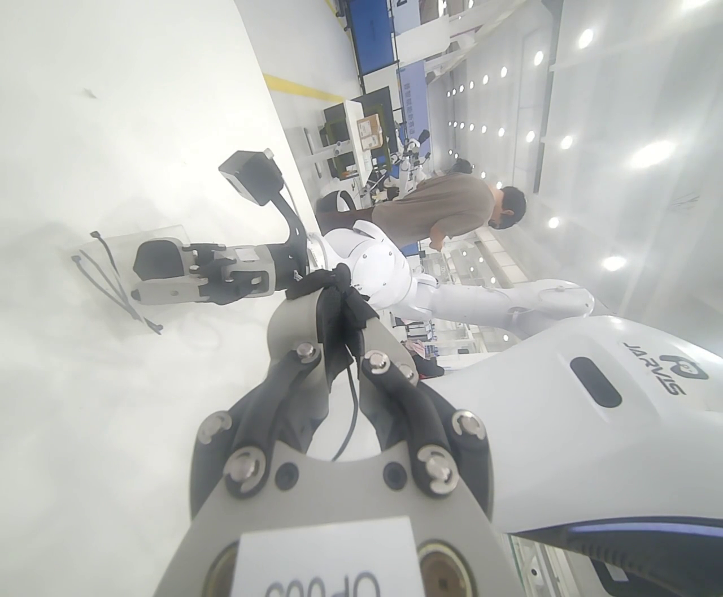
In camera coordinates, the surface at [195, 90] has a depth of 396 millimeters.
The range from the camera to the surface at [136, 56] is 313 millimeters.
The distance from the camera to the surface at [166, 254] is 247 millimeters.
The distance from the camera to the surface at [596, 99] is 3804 millimeters.
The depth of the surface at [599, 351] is 321 millimeters.
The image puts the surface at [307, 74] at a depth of 2776 millimeters.
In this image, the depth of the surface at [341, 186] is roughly 3205 millimeters.
